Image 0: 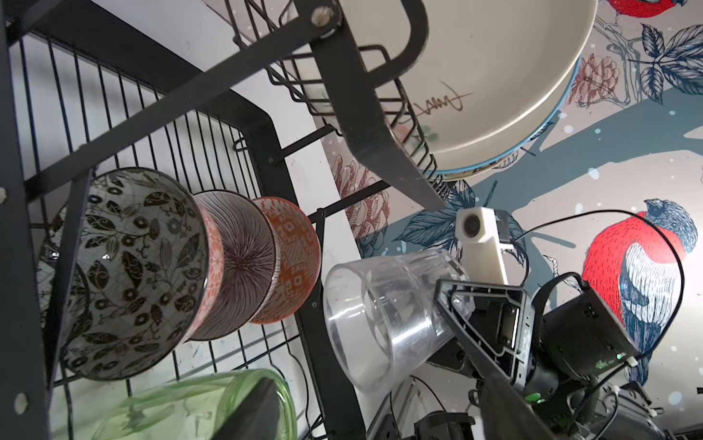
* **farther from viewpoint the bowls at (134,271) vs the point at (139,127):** The bowls at (134,271)
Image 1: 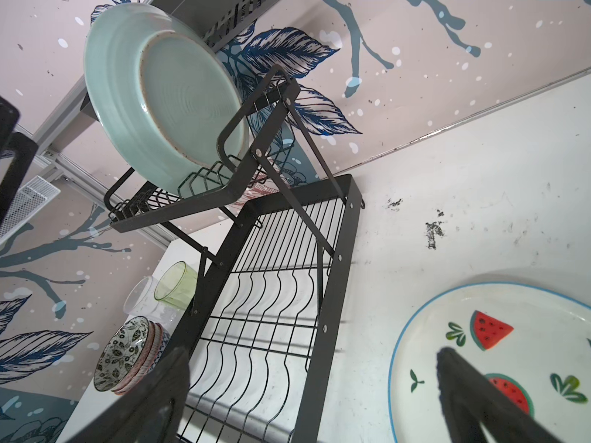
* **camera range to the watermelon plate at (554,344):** 20.0 cm
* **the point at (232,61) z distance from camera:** 50.1 cm
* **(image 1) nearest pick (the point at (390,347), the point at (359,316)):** The point at (390,347)
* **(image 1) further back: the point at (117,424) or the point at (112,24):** The point at (112,24)
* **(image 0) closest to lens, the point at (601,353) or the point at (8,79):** The point at (8,79)
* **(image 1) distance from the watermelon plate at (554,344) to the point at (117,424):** 30.6 cm
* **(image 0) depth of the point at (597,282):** 64.0 cm
